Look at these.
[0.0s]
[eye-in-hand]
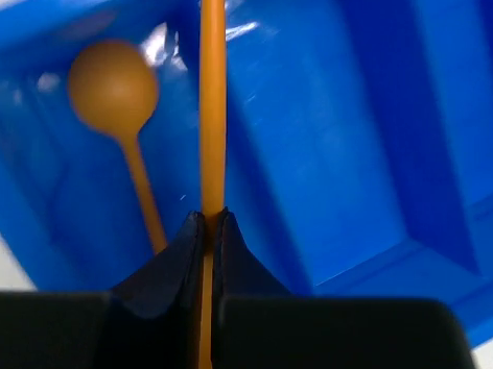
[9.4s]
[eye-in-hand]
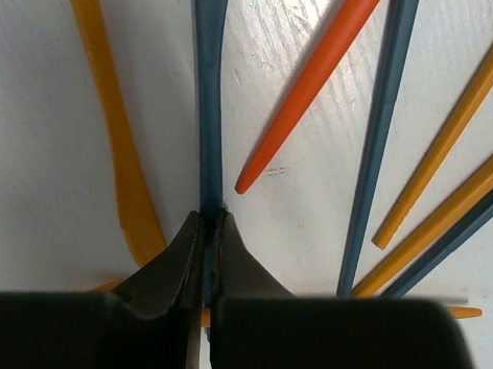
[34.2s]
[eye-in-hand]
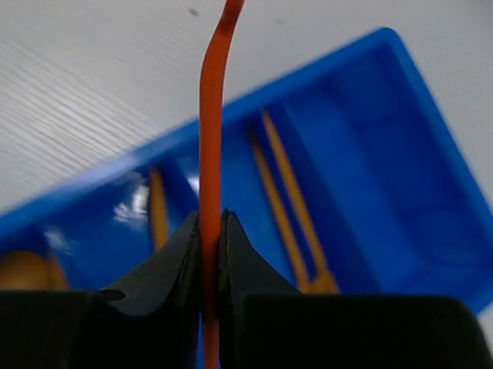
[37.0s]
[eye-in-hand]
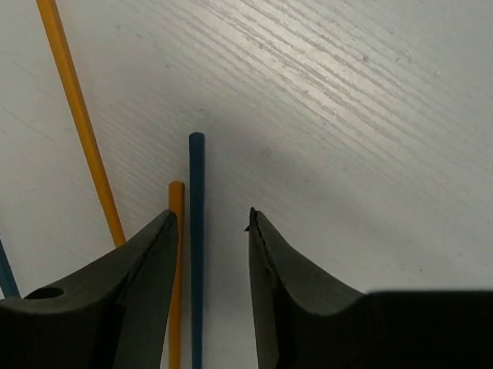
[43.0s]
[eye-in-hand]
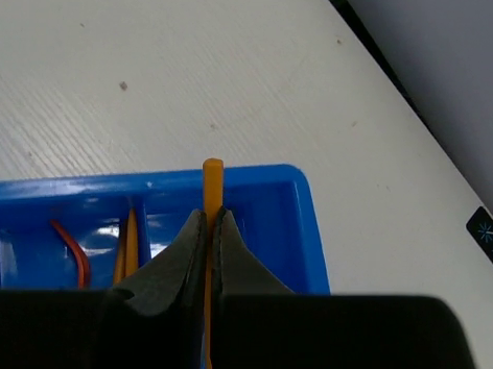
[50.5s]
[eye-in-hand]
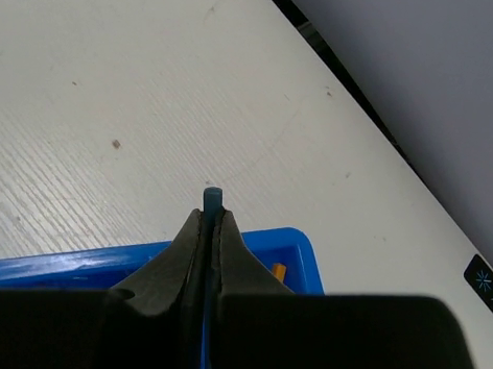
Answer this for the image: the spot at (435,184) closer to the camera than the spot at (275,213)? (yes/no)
no
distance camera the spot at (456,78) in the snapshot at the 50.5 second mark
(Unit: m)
0.345 m
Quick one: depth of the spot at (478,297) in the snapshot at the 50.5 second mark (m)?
0.386 m
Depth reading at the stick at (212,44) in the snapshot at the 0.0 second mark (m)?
0.118 m
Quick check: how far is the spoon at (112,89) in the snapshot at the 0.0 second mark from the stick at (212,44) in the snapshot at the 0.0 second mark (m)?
0.081 m
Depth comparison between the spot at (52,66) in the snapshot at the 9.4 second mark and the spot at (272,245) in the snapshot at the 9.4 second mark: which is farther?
the spot at (272,245) in the snapshot at the 9.4 second mark
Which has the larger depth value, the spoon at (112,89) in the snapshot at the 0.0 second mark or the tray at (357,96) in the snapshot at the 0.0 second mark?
the tray
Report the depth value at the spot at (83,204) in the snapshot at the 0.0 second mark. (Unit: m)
0.198 m
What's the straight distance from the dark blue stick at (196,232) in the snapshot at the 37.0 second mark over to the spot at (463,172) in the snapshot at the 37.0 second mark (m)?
0.133 m
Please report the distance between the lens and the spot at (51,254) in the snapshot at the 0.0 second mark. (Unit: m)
0.130 m
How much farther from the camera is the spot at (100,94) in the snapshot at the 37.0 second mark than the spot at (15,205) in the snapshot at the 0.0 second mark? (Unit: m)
0.070 m
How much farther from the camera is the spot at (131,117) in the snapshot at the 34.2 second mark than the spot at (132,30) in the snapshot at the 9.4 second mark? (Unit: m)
0.177 m
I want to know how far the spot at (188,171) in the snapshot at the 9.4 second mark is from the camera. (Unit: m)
0.141 m
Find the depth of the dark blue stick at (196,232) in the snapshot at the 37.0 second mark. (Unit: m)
0.206 m
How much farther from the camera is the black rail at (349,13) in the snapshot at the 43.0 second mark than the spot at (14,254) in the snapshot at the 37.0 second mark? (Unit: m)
0.196 m
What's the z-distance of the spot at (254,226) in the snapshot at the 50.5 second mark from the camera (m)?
0.316 m
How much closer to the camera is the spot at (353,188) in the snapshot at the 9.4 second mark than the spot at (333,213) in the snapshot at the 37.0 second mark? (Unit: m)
0.053 m
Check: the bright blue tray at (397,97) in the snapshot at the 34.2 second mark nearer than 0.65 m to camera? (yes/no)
yes
